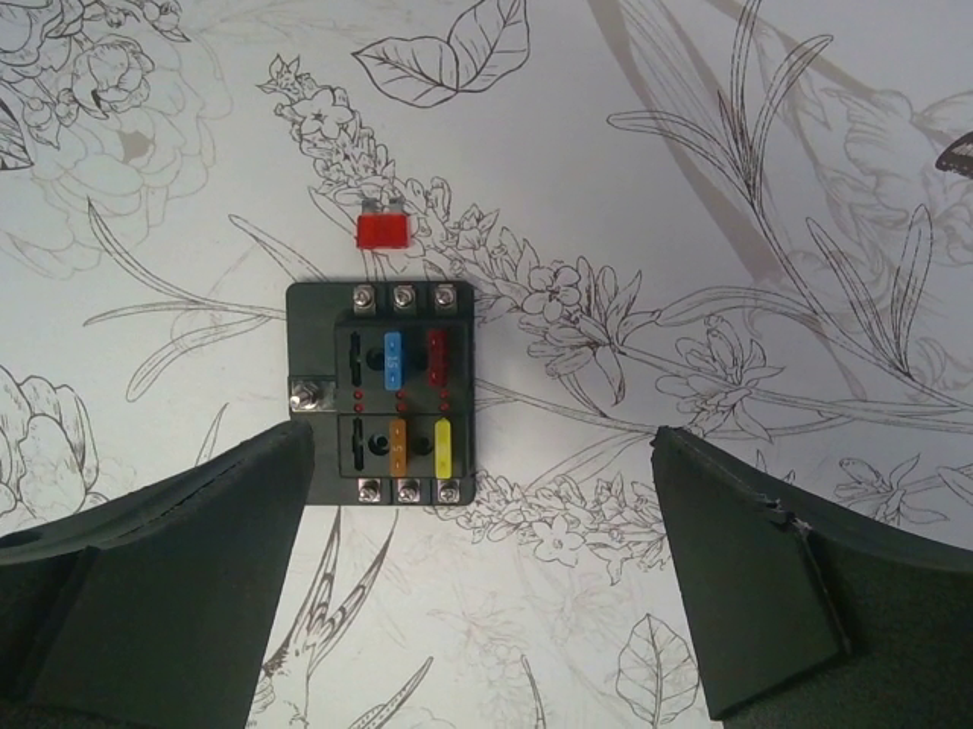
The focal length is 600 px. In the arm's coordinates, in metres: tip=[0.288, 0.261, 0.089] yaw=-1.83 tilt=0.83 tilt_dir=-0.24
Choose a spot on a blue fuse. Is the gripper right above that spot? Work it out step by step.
Blue fuse: pixel (393, 337)
Where the gripper would land: (481, 406)
Gap right in the image: about -0.029 m
Gap up in the image: about 0.026 m
Image right, in the arm's axes = (cos(yaw), sin(yaw)) = (cos(-1.83), sin(-1.83)) = (-0.256, -0.967)
Image up, in the arm's axes = (-sin(yaw), cos(yaw)) = (0.967, -0.256)
Move = gap right * image right + gap up * image up = -0.029 * (-0.256, -0.967) + 0.026 * (0.967, -0.256) = (0.033, 0.021) m
Goal = tip + move = (0.288, 0.261) + (0.033, 0.021) = (0.321, 0.282) m
Distance to move = sqrt(0.033^2 + 0.021^2) = 0.039 m
Lined up (within 0.02 m)? 0.039 >= 0.02, so no
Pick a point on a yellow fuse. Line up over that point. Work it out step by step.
Yellow fuse: pixel (444, 433)
Where the gripper would land: (481, 406)
Gap right in the image: about -0.012 m
Gap up in the image: about -0.006 m
Image right, in the arm's axes = (cos(yaw), sin(yaw)) = (cos(-1.83), sin(-1.83)) = (-0.256, -0.967)
Image up, in the arm's axes = (-sin(yaw), cos(yaw)) = (0.967, -0.256)
Move = gap right * image right + gap up * image up = -0.012 * (-0.256, -0.967) + (-0.006) * (0.967, -0.256) = (-0.003, 0.013) m
Goal = tip + move = (0.288, 0.261) + (-0.003, 0.013) = (0.285, 0.274) m
Distance to move = sqrt((-0.003)^2 + 0.013^2) = 0.013 m
Lined up before moving (within 0.02 m)? 0.013 < 0.02, so yes
